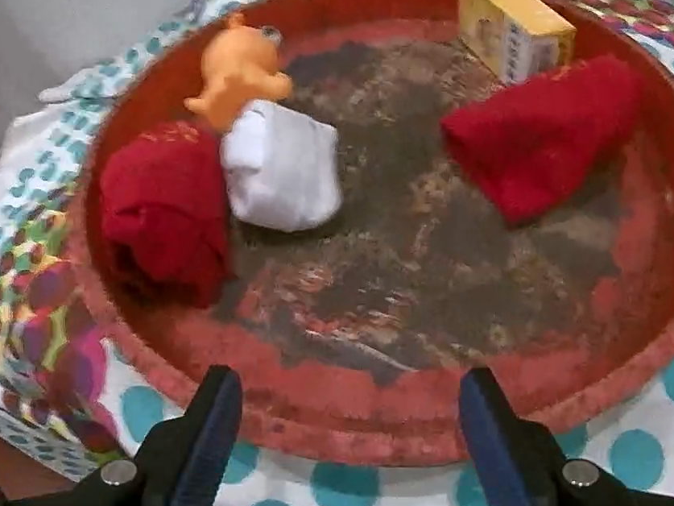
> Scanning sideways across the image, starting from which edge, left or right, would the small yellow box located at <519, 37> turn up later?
left
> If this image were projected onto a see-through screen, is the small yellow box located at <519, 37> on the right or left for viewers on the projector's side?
right
